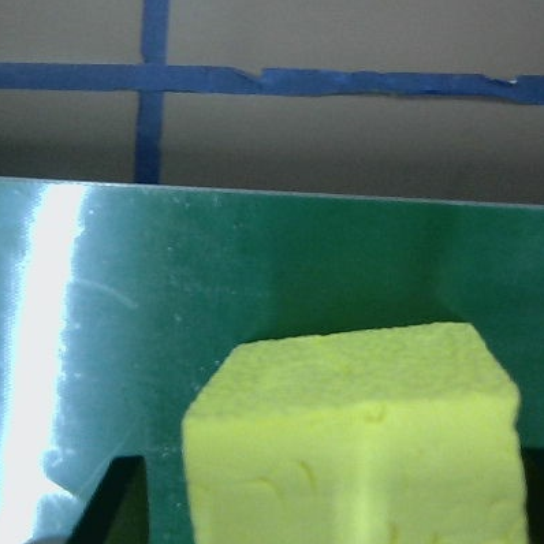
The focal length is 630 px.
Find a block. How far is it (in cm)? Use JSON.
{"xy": [353, 446], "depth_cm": 12.4}
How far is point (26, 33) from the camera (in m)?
0.242
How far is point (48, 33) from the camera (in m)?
0.240
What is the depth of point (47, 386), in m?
0.174
